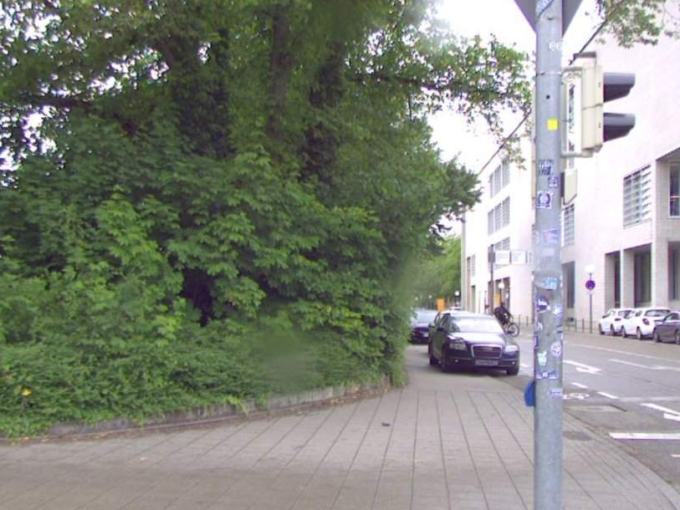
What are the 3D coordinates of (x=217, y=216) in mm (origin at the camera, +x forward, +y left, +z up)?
(11801, 1771, 515)

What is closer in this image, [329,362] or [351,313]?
[329,362]

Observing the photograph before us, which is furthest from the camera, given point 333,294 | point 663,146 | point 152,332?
point 663,146

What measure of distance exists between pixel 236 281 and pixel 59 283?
9.25 feet

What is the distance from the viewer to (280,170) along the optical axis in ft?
48.3

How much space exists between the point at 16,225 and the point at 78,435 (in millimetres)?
4583

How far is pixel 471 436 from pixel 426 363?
526 inches

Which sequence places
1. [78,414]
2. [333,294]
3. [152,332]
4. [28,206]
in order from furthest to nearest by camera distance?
[333,294]
[28,206]
[152,332]
[78,414]

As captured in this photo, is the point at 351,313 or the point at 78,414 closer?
the point at 78,414

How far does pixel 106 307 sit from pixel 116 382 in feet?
2.84

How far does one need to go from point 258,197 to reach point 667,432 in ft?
20.2

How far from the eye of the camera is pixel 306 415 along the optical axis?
443 inches

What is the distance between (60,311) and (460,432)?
5.24 m

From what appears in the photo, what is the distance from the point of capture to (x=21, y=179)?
12.5 meters

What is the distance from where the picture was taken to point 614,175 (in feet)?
173

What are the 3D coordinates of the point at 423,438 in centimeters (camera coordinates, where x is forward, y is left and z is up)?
(975, -97, -208)

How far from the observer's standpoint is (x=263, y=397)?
11.1 meters

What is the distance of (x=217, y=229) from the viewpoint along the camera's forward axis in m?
11.6

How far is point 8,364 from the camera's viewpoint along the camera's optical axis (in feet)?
28.3

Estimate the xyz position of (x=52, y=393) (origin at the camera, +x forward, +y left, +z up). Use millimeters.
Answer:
(8811, 3150, -1450)

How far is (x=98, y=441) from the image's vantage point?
859 centimetres

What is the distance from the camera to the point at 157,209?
11322 mm

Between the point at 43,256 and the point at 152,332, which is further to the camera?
the point at 43,256
